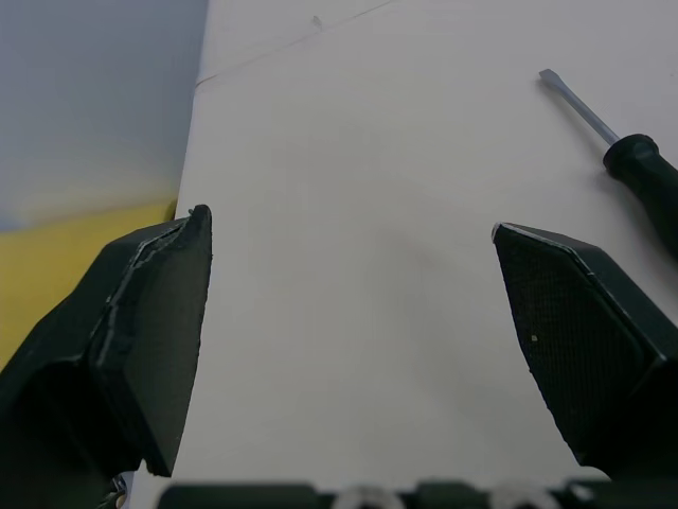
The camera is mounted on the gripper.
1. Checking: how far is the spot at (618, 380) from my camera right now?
6.0 centimetres or so.
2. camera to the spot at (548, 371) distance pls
Roughly 7.7 centimetres.
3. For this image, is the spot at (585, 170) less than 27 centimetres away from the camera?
yep
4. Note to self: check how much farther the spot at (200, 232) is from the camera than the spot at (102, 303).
The spot at (200, 232) sits 3.0 centimetres further back.
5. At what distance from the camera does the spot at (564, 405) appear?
7.3 centimetres.
